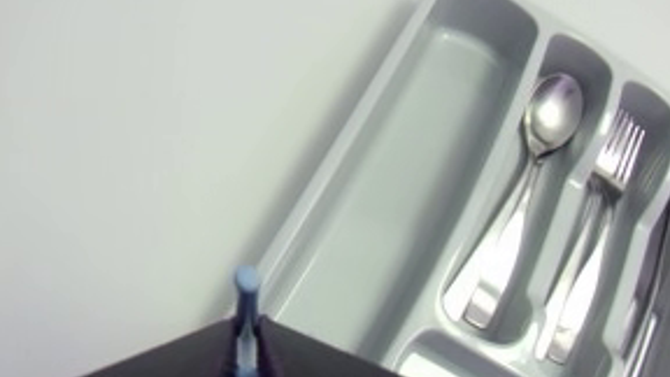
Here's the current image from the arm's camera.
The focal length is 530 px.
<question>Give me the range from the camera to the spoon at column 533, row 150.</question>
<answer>Depth: 36.4 centimetres.</answer>
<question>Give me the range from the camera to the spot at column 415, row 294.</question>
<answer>Depth: 28.8 centimetres.</answer>
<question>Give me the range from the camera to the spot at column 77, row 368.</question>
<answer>Depth: 28.1 centimetres.</answer>
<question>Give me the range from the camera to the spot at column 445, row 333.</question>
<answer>Depth: 27.3 centimetres.</answer>
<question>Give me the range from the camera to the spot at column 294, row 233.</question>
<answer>Depth: 28.3 centimetres.</answer>
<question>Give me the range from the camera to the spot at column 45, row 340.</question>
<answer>Depth: 28.5 centimetres.</answer>
